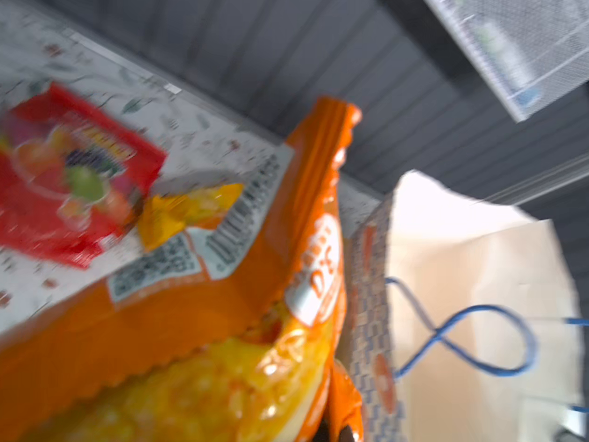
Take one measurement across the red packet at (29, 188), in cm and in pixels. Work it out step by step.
Actual size: about 17.8 cm
Opposite edges: (0, 245), (79, 96)
Size in the image = sqrt((79 - 0)^2 + (245 - 96)^2) = 169 px
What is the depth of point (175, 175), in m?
0.453
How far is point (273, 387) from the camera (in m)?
0.067
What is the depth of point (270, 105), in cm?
57.9
